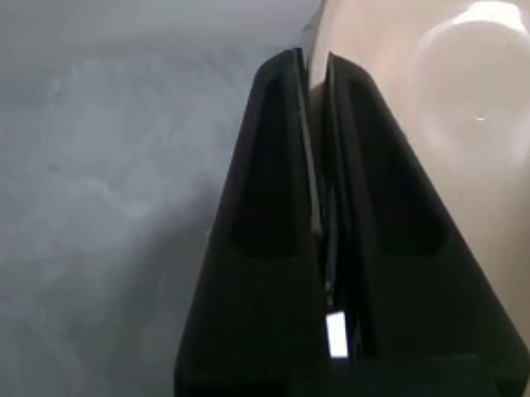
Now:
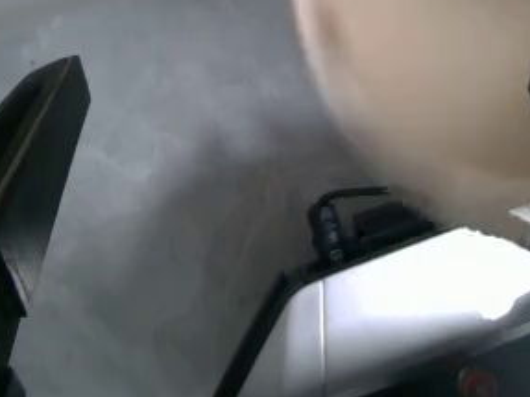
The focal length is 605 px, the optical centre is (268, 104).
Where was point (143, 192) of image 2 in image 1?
[136, 230]
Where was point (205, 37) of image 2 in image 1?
[217, 102]
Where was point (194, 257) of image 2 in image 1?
[173, 298]
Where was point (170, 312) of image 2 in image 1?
[142, 348]
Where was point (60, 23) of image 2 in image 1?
[90, 64]
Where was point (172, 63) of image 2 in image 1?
[184, 119]
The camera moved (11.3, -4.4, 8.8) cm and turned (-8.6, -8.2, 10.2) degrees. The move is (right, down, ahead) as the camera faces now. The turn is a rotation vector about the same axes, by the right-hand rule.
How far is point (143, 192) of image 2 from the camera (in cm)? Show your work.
In image 1: (136, 230)
Lens distortion: small
Without the rotation = (136, 230) rotated by (8.6, 8.2, -10.2) degrees = (241, 149)
Disparity in x = 241 - 143 = 98 px
Pixels from centre = 241 - 268 = -27 px
Depth = (focal length × move right - pixels from centre × move ahead) / disparity = (605 × 11.3 - (-27) × 8.8) / 98 = (6836.5 - (-237.6)) / 98 = 7074.1 / 98 = 72.2 cm
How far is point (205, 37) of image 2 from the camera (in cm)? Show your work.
In image 1: (217, 102)
Lens distortion: small
Without the rotation = (217, 102) rotated by (8.6, 8.2, -10.2) degrees = (296, 12)
Disparity in x = 296 - 205 = 91 px
Pixels from centre = 296 - 268 = 28 px
Depth = (focal length × move right - pixels from centre × move ahead) / disparity = (605 × 11.3 - 28 × 8.8) / 91 = (6836.5 - 246.4) / 91 = 6590.1 / 91 = 72.4 cm
